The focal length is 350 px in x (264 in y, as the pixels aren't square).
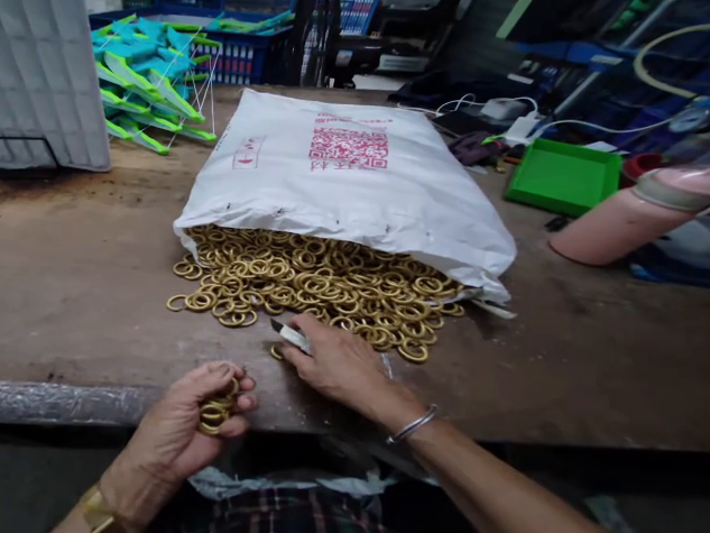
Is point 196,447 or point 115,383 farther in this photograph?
point 115,383

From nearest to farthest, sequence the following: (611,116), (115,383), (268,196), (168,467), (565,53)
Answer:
1. (168,467)
2. (115,383)
3. (268,196)
4. (565,53)
5. (611,116)

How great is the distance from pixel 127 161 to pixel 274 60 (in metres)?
0.916

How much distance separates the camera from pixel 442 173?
2.211 ft

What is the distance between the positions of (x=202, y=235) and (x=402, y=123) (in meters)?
0.722

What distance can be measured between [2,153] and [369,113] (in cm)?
87.7

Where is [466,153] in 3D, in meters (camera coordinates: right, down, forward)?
(0.221, -0.323, 0.853)

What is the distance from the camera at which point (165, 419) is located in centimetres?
25.1

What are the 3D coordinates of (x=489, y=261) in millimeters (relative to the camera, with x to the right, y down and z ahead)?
(156, -14, 546)

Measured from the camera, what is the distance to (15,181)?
1.445 ft

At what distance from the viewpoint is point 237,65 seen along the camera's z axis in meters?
1.120

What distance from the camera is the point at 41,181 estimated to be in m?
0.460

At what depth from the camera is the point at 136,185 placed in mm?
524

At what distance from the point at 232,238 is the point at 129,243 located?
0.501 feet

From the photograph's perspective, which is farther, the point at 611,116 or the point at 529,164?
the point at 611,116

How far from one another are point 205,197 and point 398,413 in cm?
36.8

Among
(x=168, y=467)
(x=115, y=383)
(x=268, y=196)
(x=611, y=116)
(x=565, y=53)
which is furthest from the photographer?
(x=611, y=116)

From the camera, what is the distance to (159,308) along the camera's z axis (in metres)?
0.383

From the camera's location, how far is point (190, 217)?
38.6cm

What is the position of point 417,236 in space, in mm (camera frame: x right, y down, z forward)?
(68, -51, 482)

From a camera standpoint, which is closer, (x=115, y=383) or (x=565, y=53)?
(x=115, y=383)

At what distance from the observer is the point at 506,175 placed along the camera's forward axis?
864 mm

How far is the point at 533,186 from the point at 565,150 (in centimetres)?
20.9
